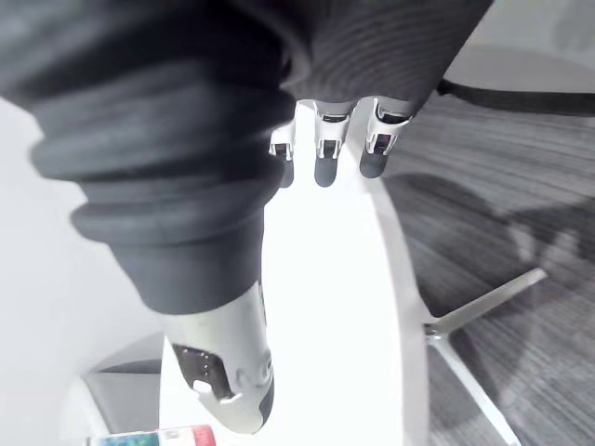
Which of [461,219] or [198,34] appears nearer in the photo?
[198,34]

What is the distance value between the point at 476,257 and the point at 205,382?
712 millimetres

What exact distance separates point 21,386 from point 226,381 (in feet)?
3.63

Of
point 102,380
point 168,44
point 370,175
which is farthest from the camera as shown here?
point 102,380

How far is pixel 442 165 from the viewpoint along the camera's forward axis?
0.74m

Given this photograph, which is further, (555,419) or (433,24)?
(555,419)

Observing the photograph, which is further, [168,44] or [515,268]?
[515,268]

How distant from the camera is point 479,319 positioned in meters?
0.59

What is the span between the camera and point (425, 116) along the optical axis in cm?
80.9

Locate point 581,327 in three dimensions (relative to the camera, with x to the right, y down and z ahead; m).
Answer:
(0.494, 0.164, 0.464)

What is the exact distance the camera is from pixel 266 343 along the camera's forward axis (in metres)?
0.07

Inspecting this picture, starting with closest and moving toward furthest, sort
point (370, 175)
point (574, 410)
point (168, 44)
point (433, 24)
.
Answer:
point (168, 44) → point (433, 24) → point (370, 175) → point (574, 410)

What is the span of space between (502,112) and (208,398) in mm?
828

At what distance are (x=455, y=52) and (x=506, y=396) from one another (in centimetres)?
68.6

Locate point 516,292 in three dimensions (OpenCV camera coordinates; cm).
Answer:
(44.4, 12.0, 54.7)

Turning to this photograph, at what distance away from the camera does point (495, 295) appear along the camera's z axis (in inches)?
22.24

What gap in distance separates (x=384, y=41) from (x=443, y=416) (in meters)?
0.77

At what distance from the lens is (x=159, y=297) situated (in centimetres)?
5.4

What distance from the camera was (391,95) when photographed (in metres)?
0.09

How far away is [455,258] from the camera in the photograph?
663mm

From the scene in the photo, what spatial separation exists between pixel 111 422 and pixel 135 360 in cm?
21.9

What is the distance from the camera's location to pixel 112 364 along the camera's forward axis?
2.834 ft

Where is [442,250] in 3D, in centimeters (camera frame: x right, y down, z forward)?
(37.5, 4.7, 69.1)
